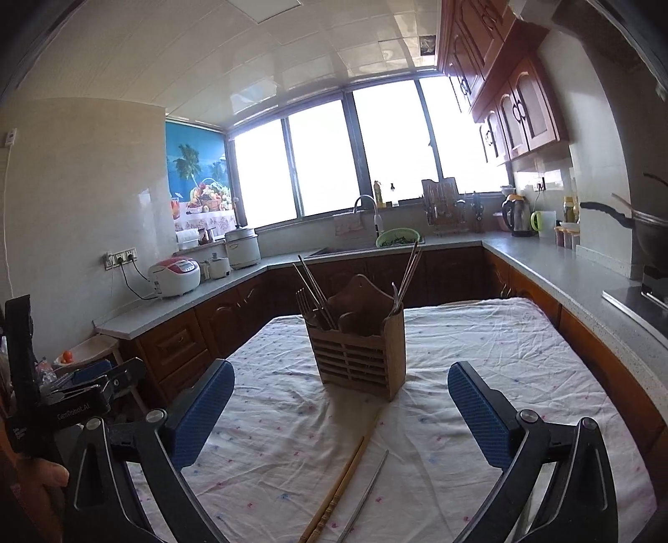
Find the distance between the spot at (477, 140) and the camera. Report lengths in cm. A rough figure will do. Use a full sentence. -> From the viewpoint of this photo, the spot at (477, 140) is 162 centimeters away.
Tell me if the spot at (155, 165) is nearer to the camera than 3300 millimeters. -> yes
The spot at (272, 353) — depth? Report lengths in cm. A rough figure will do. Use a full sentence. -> The estimated depth of the spot at (272, 353) from the camera is 60 centimeters.
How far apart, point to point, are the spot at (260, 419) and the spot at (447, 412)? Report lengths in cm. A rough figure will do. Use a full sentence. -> A straight line from the spot at (260, 419) to the spot at (447, 412) would be 29 centimeters long.
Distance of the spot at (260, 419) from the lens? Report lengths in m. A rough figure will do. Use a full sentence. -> Relative to the camera, the spot at (260, 419) sits at a depth of 0.37 meters.
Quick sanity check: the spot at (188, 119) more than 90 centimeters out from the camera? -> yes
